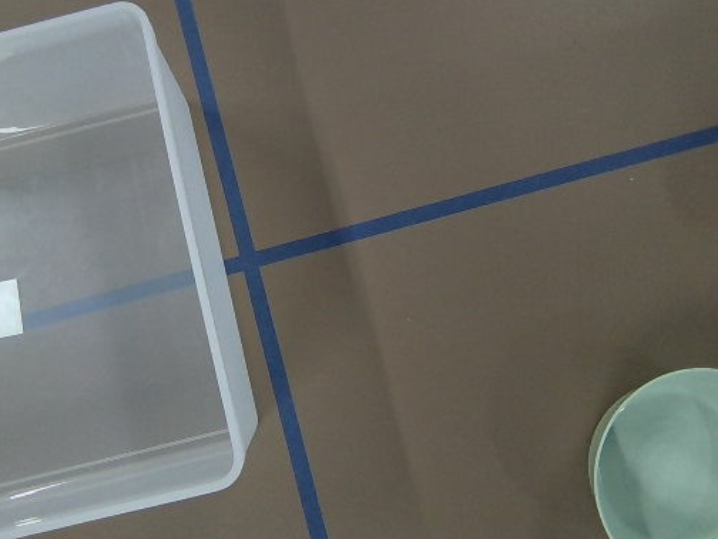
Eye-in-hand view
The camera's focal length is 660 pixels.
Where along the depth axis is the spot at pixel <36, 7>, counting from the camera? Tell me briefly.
The spot at pixel <36, 7> sits 16.9 inches from the camera.

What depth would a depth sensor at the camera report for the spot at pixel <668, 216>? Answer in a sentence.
The spot at pixel <668, 216> appears at a camera distance of 16.2 inches.

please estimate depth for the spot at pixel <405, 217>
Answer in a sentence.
From where the picture was taken, the spot at pixel <405, 217> is about 16.3 inches away.

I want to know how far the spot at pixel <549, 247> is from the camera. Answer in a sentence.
Relative to the camera, the spot at pixel <549, 247> sits at a depth of 16.1 inches.

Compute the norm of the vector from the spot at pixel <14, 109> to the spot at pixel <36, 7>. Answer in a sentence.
The direct distance between the spot at pixel <14, 109> and the spot at pixel <36, 7> works out to 3.3 inches.

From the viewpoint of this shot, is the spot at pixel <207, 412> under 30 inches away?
Yes

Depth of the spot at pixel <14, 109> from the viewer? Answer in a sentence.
The photo places the spot at pixel <14, 109> at a depth of 15.5 inches.

